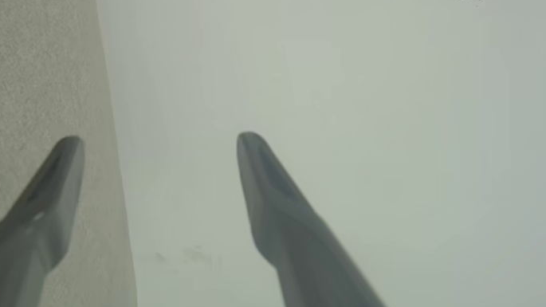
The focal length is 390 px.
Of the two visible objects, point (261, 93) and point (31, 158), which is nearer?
point (31, 158)

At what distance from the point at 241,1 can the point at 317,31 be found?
12.8 cm

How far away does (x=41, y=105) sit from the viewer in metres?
0.219

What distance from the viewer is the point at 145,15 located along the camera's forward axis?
0.574 metres

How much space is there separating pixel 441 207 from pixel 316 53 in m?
0.440

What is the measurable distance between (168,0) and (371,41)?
0.322 meters

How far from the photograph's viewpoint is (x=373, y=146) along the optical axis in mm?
774

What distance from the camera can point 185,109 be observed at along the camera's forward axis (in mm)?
688

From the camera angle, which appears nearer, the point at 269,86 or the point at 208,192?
the point at 269,86

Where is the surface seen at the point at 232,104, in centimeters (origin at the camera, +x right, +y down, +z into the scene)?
(-7.1, -8.7, 68.9)

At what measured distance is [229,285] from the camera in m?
1.004

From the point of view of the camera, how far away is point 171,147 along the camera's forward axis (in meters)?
0.735

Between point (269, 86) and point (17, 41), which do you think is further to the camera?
point (269, 86)

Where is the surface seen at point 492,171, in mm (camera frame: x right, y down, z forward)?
(397, 29, 833)

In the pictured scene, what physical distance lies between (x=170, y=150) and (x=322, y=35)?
13.55 inches

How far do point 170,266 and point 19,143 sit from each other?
2.676ft

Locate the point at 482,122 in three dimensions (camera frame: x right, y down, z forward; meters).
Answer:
(0.352, -0.056, 0.761)

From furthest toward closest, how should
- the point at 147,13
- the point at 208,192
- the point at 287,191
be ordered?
the point at 208,192 → the point at 147,13 → the point at 287,191

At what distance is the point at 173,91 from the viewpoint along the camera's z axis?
663mm

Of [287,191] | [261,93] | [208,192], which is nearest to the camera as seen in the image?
[287,191]

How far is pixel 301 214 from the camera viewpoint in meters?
0.080

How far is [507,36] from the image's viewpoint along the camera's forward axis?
66.6 centimetres

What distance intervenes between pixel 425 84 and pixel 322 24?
0.680 feet
